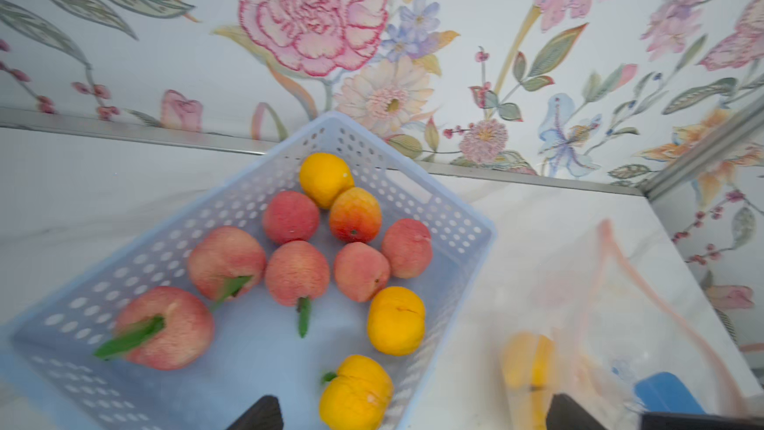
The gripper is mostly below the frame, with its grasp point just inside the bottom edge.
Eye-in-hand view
Along the gripper's forward direction, how far do the fingertips have left to the green leaf at (147, 328)? I need it in cm. Leave out the unit.
11.0
How far forward is the fruit basket at (144, 416), measured from the fingertips along where the gripper points? I need it in cm. Leave out the unit.
8.8
can u tell if the green leaf at (147, 328) is left or right of gripper
left
